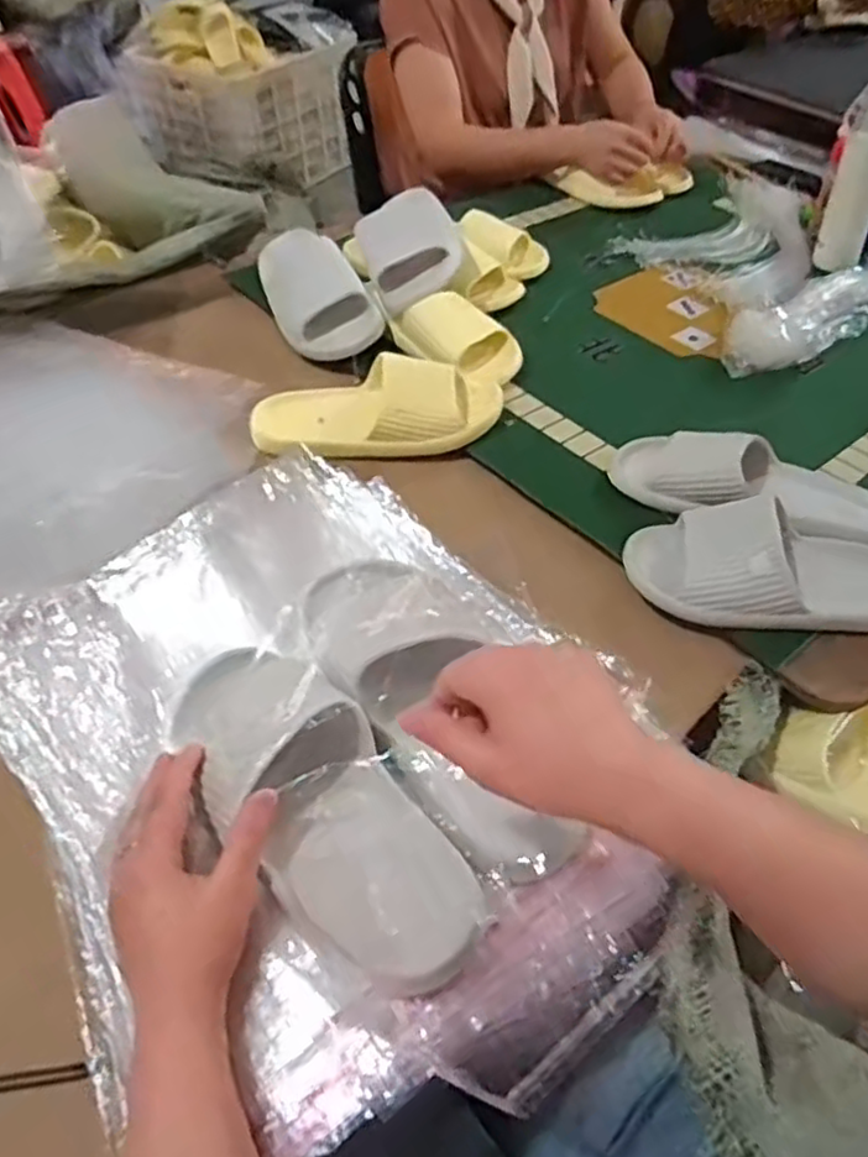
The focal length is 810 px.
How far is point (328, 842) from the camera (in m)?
0.480
